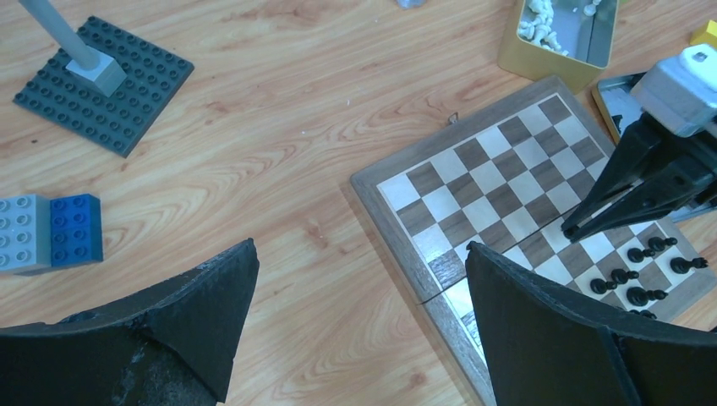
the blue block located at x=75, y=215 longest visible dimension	2.5 inches
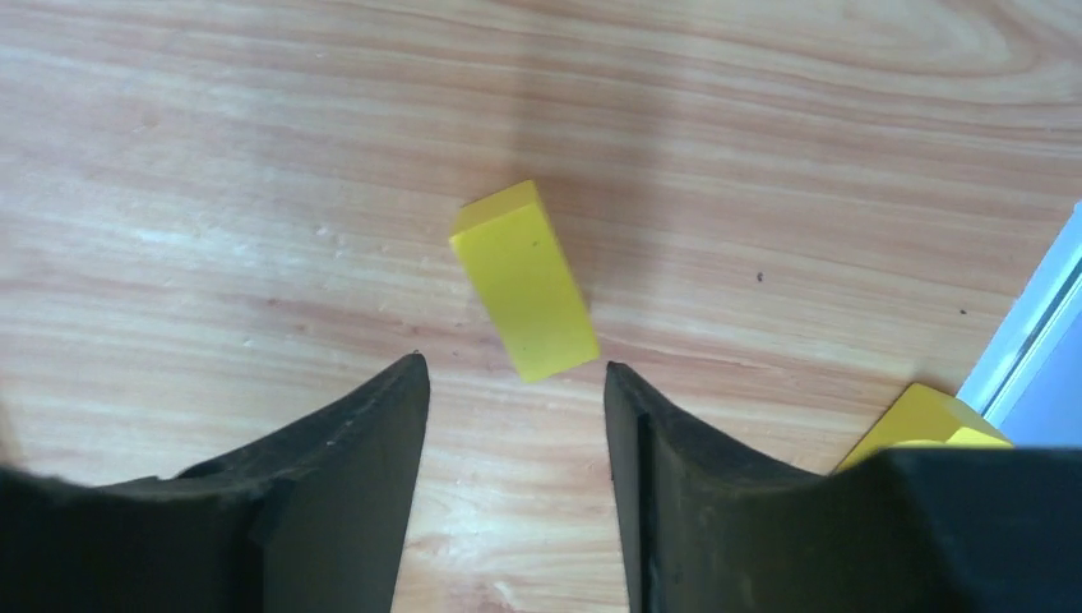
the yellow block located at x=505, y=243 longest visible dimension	2.1 inches
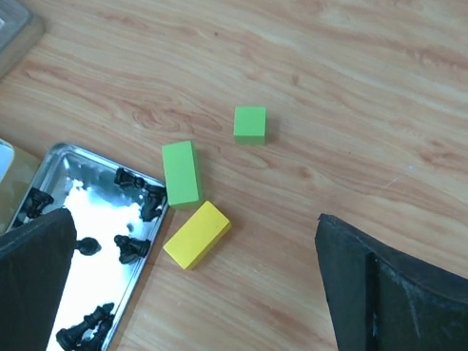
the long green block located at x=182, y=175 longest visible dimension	2.0 inches
